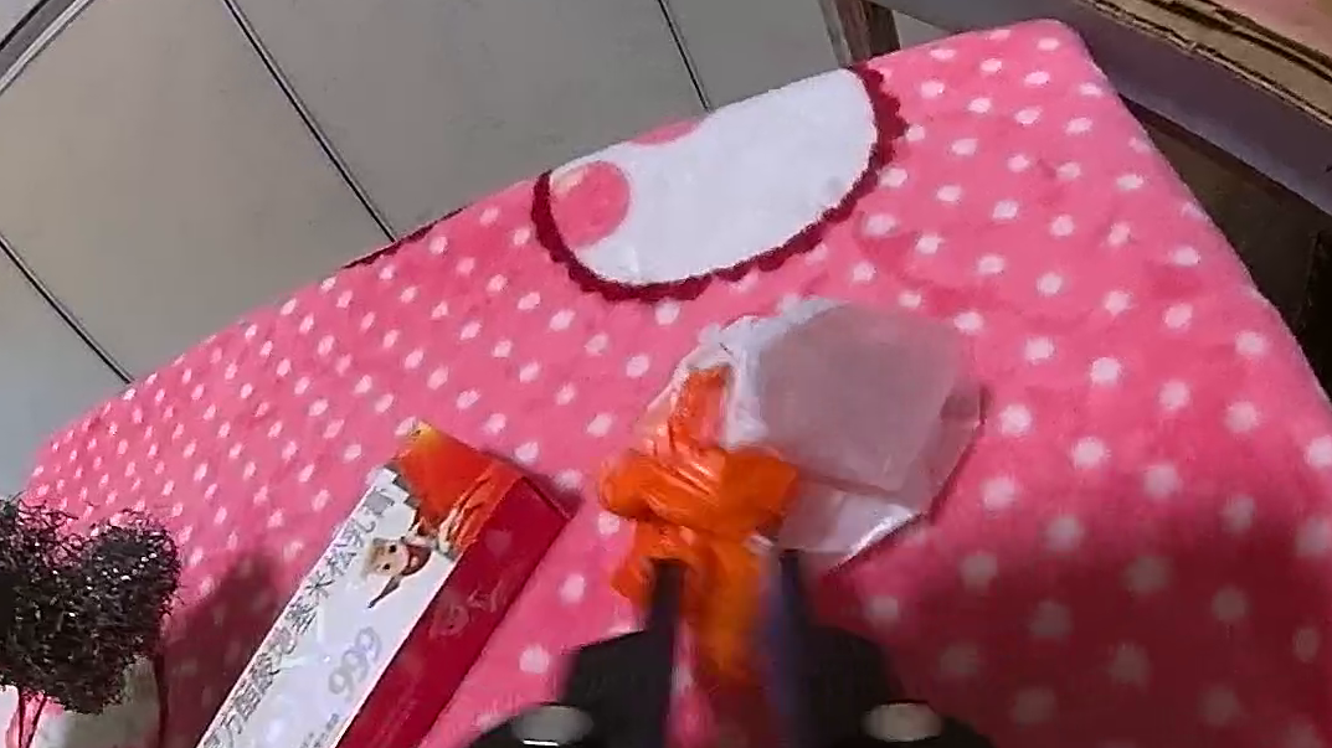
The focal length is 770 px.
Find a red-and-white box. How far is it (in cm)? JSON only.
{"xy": [446, 535], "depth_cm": 14.8}
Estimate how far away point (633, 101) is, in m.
0.83
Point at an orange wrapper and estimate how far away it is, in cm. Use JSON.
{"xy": [702, 501], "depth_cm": 11.4}
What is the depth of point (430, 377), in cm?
21.9
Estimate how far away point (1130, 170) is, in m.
0.17
